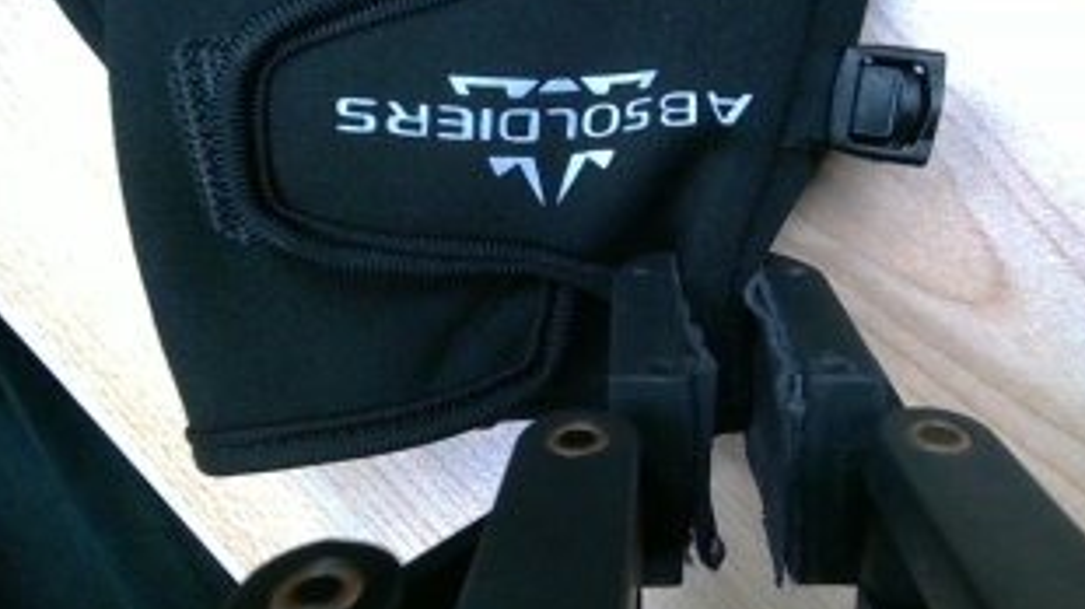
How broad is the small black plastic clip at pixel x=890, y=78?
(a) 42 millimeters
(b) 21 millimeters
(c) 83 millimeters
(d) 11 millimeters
d
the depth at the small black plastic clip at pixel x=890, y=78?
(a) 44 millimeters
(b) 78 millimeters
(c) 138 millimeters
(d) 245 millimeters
b
